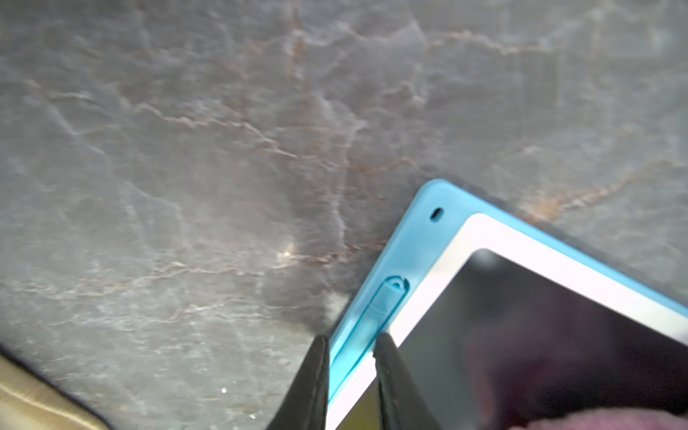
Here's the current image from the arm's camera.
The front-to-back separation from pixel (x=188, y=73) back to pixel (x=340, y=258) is 2 centimeters.
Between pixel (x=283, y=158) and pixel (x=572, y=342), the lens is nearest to pixel (x=283, y=158).
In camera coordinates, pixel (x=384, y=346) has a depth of 8 centimeters.
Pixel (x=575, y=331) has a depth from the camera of 9 centimeters.
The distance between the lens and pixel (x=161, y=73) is 6 centimeters.
